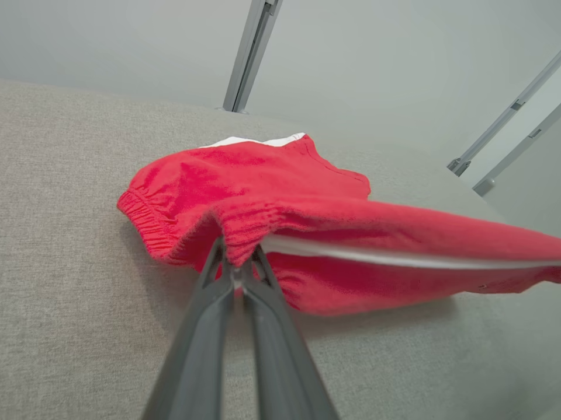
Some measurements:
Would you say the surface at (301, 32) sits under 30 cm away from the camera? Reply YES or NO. NO
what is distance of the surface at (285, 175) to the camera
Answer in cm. 33.9
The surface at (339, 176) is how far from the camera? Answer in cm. 40.2
